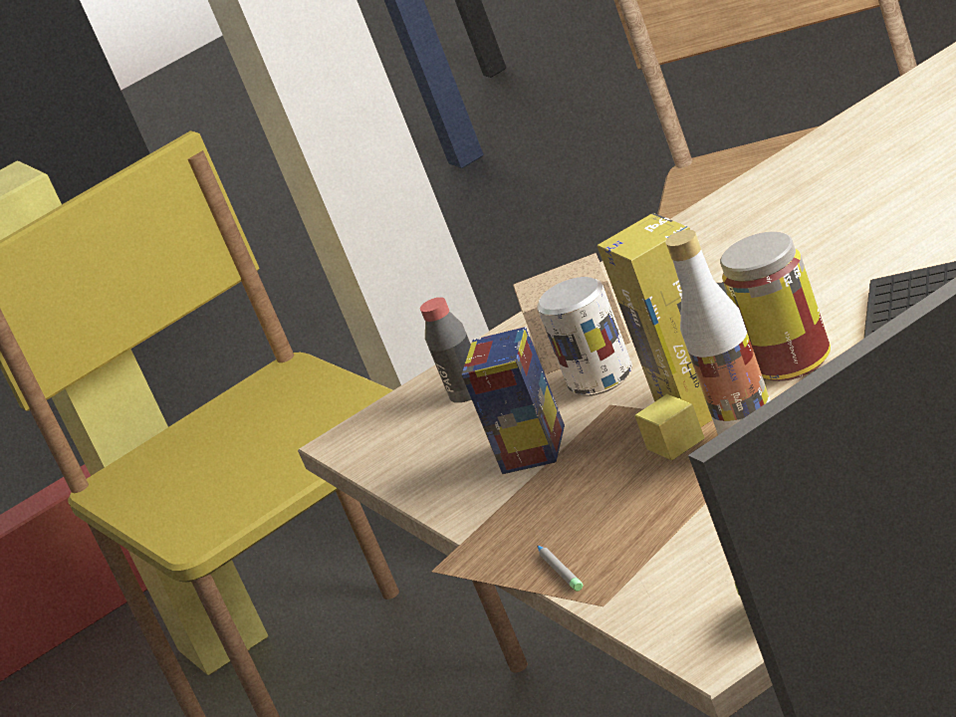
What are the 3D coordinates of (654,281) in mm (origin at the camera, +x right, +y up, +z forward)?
(174, 76, 2339)

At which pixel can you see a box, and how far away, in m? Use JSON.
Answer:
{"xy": [513, 400], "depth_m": 2.423}

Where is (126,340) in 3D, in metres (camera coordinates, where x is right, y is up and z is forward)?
(-0.521, 0.027, 3.520)

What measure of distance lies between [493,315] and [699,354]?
236.6 cm

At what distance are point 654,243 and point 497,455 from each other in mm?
291

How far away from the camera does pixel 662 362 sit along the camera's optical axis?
238.5cm

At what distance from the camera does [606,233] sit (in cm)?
479.3

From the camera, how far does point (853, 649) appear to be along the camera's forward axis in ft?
6.12

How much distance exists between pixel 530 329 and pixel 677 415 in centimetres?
29.5

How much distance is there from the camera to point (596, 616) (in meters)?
2.18

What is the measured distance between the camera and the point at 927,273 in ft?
8.19

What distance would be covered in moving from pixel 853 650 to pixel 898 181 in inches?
39.25

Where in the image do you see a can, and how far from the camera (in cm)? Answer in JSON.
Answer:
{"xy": [585, 336], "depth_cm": 251.3}

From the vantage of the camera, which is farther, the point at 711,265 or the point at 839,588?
the point at 711,265

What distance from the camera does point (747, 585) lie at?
1796 mm

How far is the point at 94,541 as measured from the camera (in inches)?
161.23

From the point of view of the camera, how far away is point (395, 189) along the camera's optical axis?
361.5 centimetres

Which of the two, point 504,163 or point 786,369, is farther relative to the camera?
point 504,163

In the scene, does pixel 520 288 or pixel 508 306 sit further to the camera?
pixel 508 306
